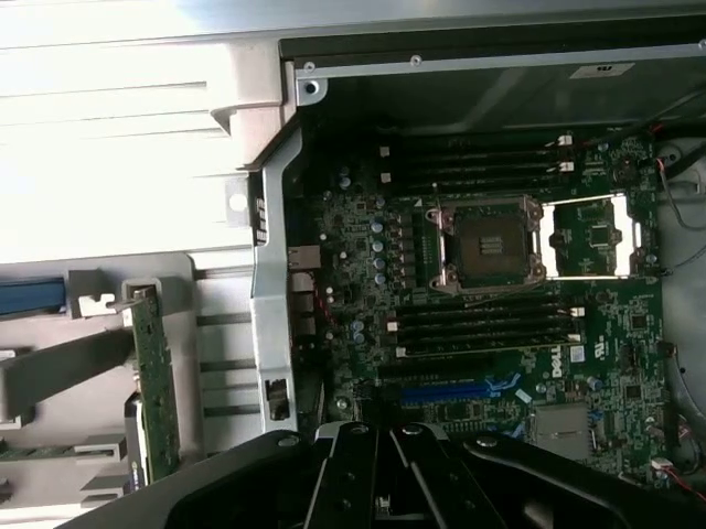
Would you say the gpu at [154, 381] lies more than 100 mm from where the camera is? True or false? True
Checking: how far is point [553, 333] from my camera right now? 352 mm
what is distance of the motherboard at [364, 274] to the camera 352 mm
